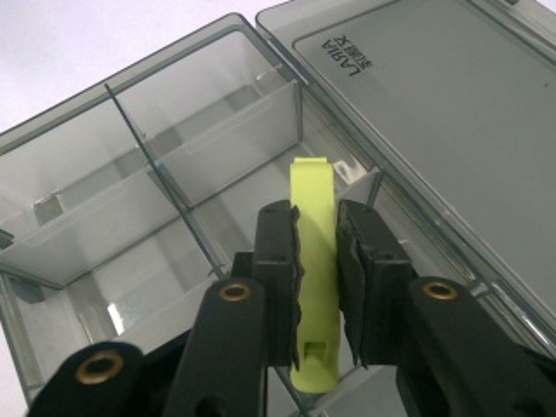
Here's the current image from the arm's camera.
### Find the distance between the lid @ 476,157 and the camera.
It's about 167 mm away.

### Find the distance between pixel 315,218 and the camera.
It's about 91 mm away.

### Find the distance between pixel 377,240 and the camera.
It's about 80 mm away.

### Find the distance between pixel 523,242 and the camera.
It's about 151 mm away.

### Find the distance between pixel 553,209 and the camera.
It's about 155 mm away.

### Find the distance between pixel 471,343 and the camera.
It's about 55 mm away.

